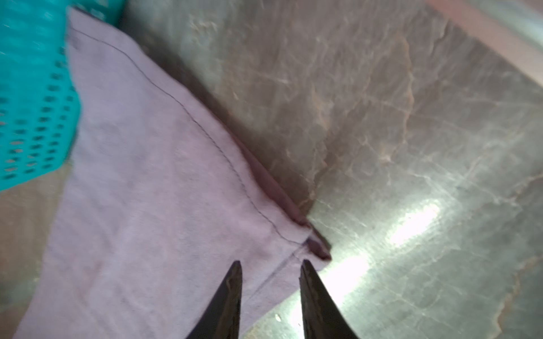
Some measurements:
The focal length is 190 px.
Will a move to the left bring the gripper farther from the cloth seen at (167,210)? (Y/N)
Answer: N
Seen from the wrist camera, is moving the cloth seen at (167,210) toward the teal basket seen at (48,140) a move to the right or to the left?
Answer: left
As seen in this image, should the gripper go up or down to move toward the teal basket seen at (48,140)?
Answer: up
